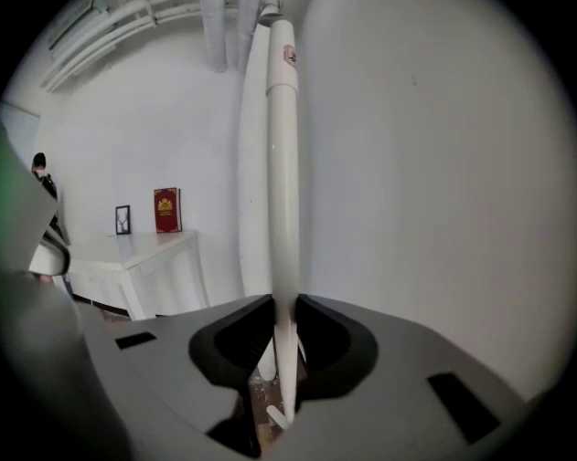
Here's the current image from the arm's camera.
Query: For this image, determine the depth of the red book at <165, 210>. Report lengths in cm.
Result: 66.9
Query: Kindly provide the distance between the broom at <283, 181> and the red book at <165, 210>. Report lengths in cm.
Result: 94.0
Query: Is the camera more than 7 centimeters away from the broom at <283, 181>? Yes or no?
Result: yes
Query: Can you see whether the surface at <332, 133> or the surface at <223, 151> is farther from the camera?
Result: surface at <223, 151>
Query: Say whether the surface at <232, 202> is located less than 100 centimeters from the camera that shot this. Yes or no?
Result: yes
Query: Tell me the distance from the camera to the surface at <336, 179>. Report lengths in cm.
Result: 32.9
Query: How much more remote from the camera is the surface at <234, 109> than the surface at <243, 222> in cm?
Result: 33.4
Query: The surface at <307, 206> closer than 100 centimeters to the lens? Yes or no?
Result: yes
